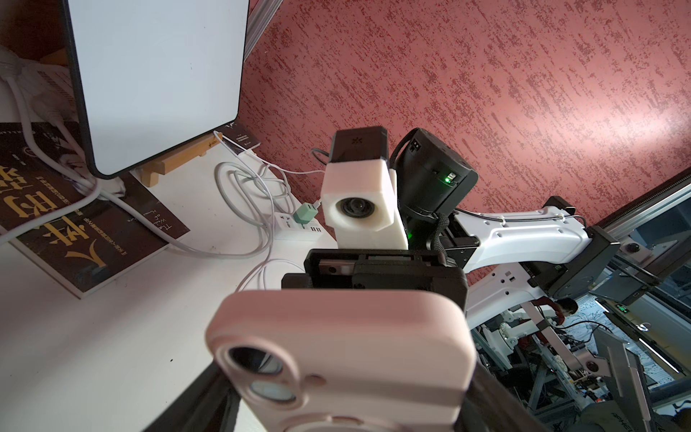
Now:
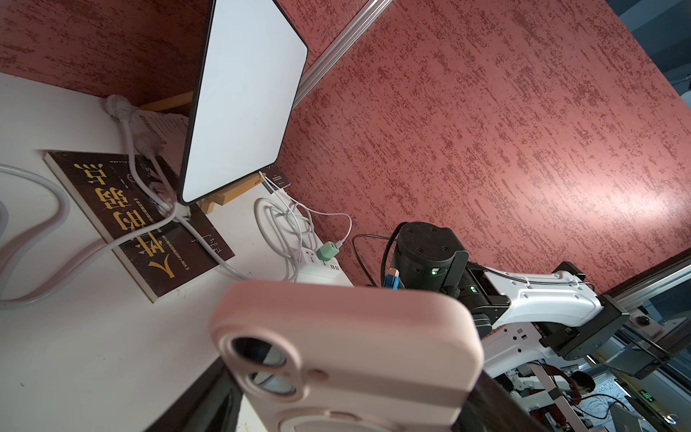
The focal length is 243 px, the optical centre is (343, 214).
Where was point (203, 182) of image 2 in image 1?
[127, 148]
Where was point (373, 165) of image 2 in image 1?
[349, 112]
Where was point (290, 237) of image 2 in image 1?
[262, 202]
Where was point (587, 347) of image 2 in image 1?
[577, 283]
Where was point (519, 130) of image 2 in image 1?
[511, 52]
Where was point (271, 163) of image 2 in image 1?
[230, 121]
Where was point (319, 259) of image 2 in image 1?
[296, 223]
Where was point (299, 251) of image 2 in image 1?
[272, 216]
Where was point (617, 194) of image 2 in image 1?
[616, 117]
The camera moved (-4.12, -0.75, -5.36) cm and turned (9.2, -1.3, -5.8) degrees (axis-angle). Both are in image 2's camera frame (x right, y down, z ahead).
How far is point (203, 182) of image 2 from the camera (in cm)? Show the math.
In image 1: (127, 148)
Lens distortion: small
With the camera's turn undone = (127, 148) rotated by (-9.2, 1.3, 5.8) degrees = (149, 169)
Shift in x = 149 - 203 = -54 px
Pixels from centre = 149 - 343 = -194 px
Depth = (focal length * move right - pixels from centre * move ahead) / shift = (243 * (-4.12) - (-194) * (-5.36)) / (-54) = (-1001.16 - 1039.84) / (-54) = -2041 / (-54) = 37.8 cm
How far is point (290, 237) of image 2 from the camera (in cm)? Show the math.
In image 1: (262, 202)
Lens distortion: small
With the camera's turn undone = (262, 202) rotated by (-9.2, 1.3, 5.8) degrees = (268, 233)
Shift in x = 268 - 290 = -22 px
Pixels from centre = 268 - 343 = -75 px
Depth = (focal length * move right - pixels from centre * move ahead) / shift = (243 * (-4.12) - (-75) * (-5.36)) / (-22) = (-1001.16 - 402) / (-22) = -1403.16 / (-22) = 63.8 cm
